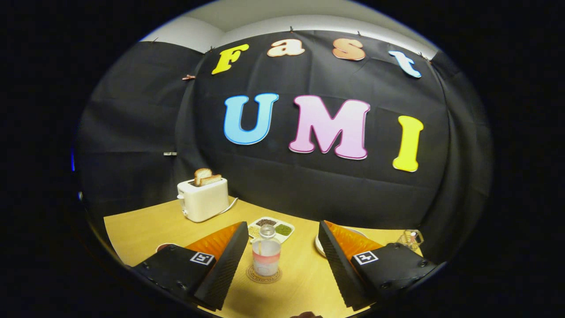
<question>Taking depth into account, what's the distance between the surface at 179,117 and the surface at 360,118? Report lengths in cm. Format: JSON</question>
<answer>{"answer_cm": 125.1}</answer>
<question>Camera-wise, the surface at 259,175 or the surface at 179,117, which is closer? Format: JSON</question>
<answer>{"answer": "surface at 259,175"}</answer>
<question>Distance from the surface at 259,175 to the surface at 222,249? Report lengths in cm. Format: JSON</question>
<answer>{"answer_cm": 63.9}</answer>
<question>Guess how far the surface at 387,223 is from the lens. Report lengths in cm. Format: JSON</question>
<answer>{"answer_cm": 53.7}</answer>
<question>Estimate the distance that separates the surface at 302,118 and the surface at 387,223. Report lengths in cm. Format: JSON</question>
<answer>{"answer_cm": 73.4}</answer>
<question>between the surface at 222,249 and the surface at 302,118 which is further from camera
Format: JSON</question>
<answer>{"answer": "surface at 302,118"}</answer>
